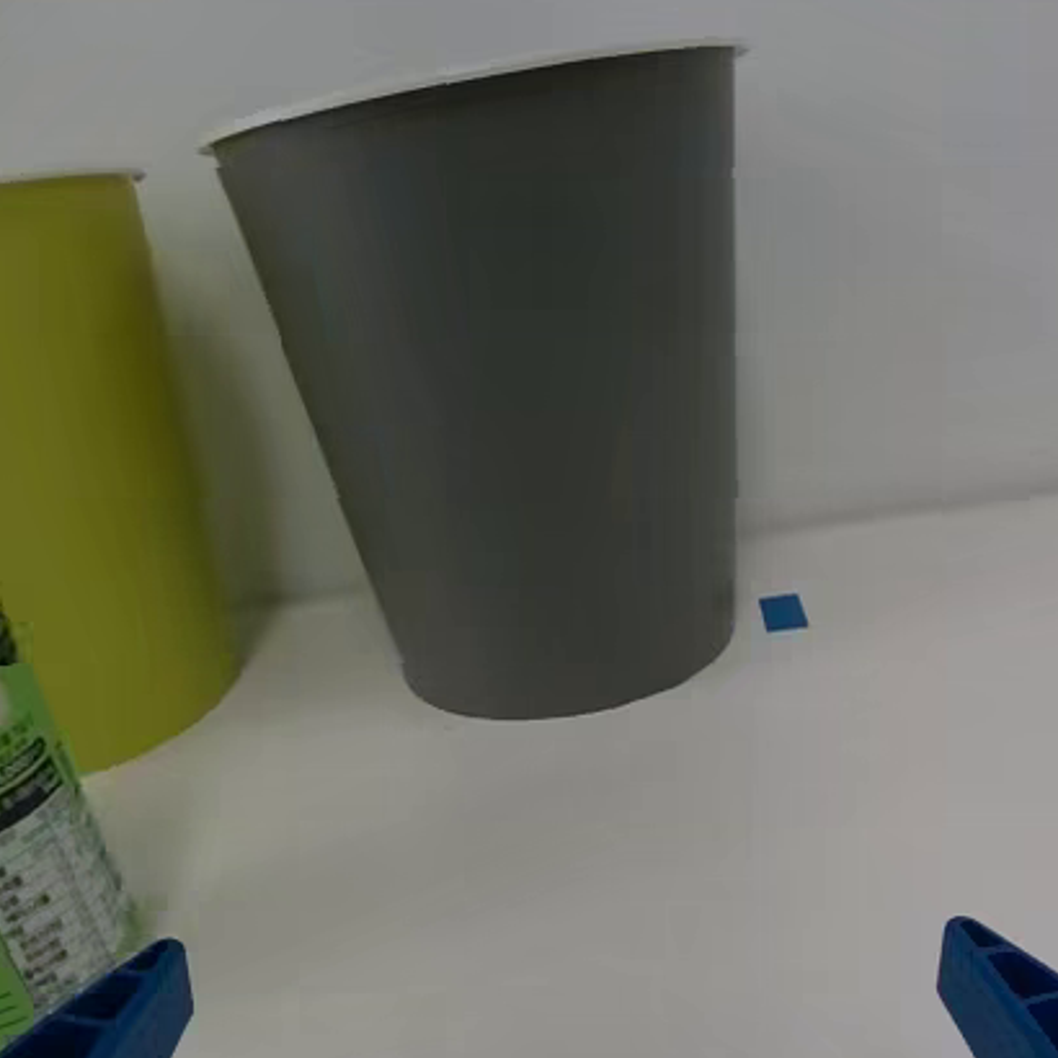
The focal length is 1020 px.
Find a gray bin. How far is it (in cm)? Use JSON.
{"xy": [517, 383], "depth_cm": 34.0}
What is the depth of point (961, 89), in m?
0.451
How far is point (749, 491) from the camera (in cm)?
54.3
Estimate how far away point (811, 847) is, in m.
0.311
